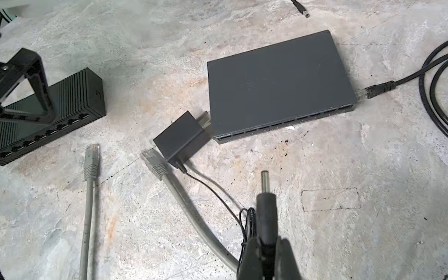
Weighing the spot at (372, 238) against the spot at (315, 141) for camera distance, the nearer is the spot at (372, 238).
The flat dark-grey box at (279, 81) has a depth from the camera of 0.283 m.
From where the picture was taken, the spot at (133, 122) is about 0.356 m away.
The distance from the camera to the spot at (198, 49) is 0.375 m.
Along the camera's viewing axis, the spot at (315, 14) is 0.333 m out.
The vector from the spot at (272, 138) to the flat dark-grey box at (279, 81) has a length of 0.062 m.
